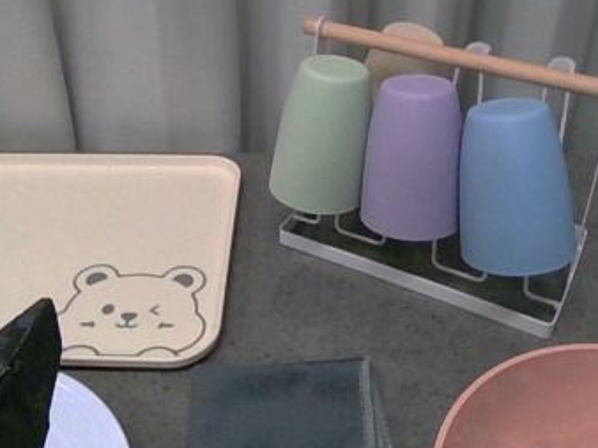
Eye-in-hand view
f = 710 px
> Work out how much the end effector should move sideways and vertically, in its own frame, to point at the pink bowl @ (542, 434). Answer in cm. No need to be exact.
Right by 13 cm, down by 25 cm
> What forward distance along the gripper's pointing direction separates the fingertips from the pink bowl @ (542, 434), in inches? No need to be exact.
About 7 in
